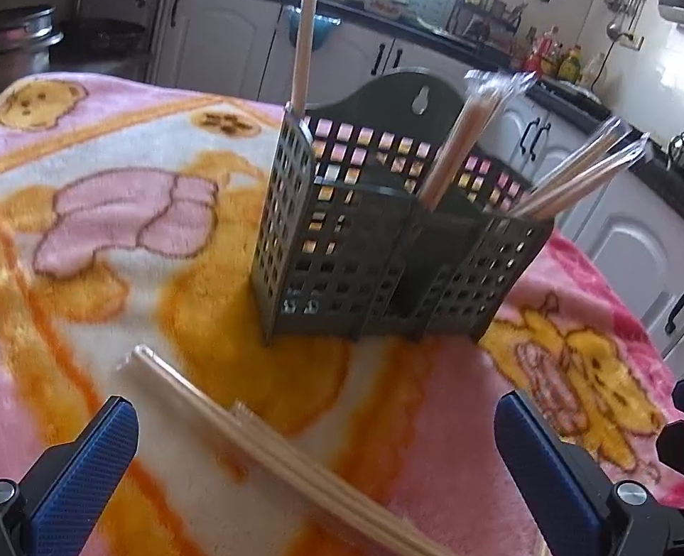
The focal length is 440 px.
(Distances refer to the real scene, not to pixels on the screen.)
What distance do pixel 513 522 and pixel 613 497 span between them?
174mm

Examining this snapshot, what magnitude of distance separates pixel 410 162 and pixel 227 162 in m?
0.216

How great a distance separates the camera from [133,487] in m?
0.160

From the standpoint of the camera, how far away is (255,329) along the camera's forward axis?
10.33 inches

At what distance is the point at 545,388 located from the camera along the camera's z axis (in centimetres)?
31.0

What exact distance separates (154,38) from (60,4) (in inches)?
16.00

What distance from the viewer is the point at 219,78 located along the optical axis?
4.775 feet

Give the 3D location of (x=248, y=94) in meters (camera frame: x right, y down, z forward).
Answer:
(-0.336, -0.681, 1.499)

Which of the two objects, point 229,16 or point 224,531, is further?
point 229,16

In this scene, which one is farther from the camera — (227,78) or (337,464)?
(227,78)

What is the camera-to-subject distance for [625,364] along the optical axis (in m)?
0.381

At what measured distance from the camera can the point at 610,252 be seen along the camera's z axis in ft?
2.604

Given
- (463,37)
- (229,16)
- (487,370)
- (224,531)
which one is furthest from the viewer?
(463,37)

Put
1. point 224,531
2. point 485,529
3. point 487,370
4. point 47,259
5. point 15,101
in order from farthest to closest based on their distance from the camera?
point 15,101 > point 487,370 > point 47,259 > point 485,529 > point 224,531

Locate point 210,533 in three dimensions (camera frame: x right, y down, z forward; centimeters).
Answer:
(-5.4, 10.9, 15.7)

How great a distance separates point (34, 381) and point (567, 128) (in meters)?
1.221

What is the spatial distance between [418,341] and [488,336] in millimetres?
73

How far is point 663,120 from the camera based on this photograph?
48.23 inches

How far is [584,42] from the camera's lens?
1700 millimetres

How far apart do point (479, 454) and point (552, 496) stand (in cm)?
17.5

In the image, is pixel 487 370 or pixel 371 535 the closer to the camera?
pixel 371 535

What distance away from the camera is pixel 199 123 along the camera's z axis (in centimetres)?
49.5

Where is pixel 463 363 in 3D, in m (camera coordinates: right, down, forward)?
(0.087, 0.060, 0.302)
